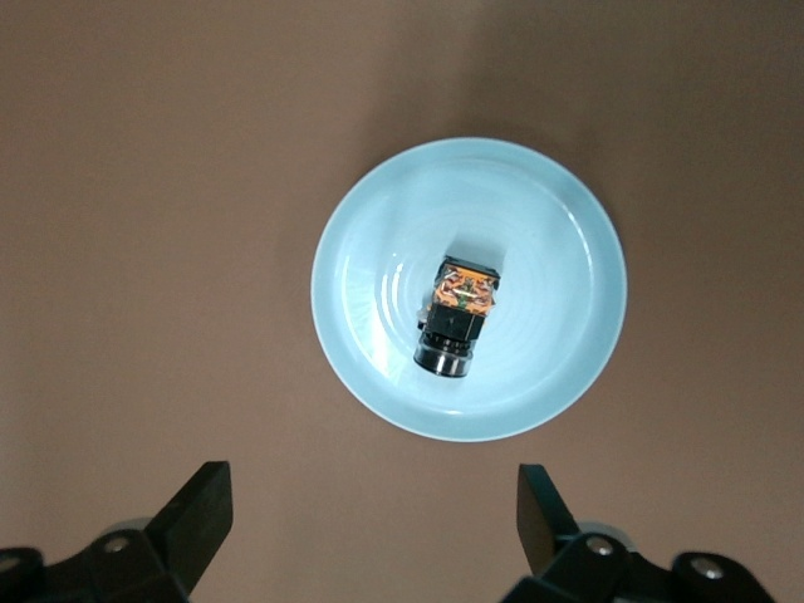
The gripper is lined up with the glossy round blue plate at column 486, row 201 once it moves 57 millimetres right and 113 millimetres up.
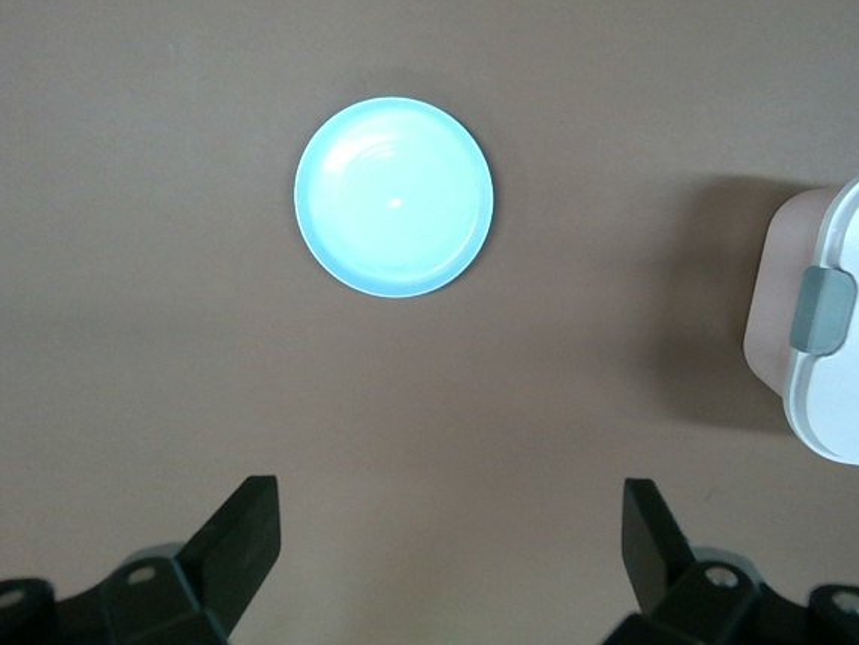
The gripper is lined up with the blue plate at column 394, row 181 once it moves 78 millimetres left and 130 millimetres up.
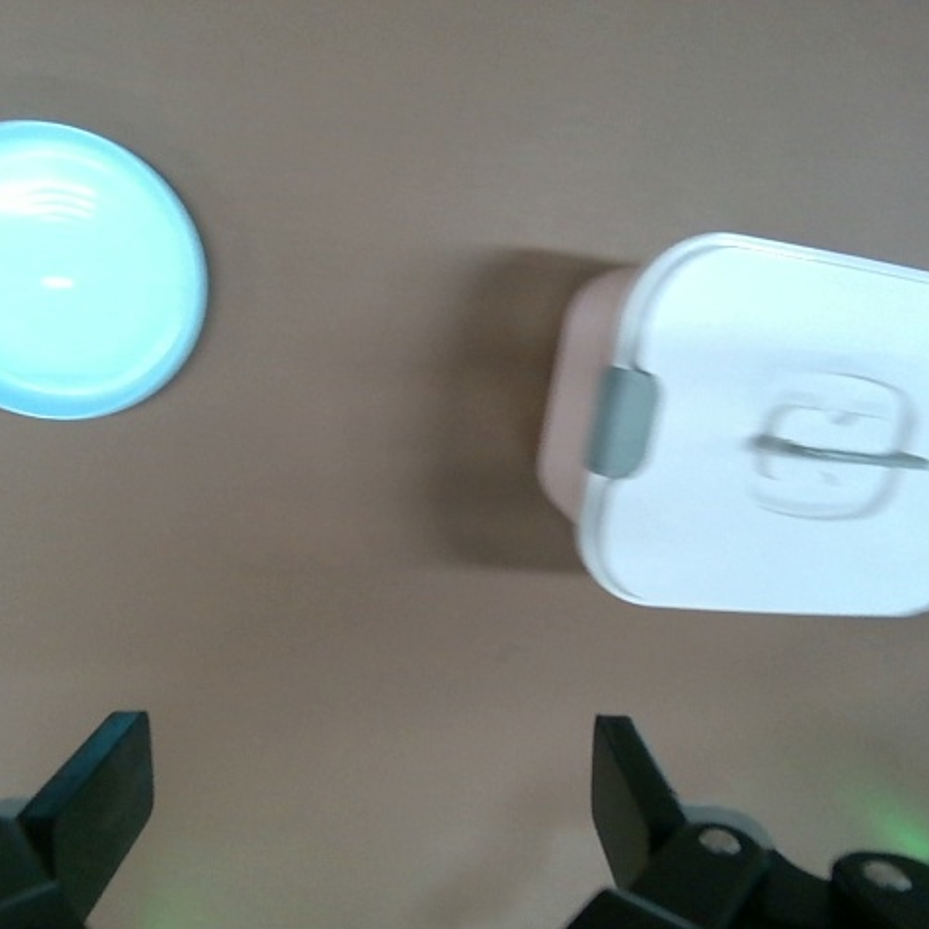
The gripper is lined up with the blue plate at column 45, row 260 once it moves 233 millimetres left and 172 millimetres up.
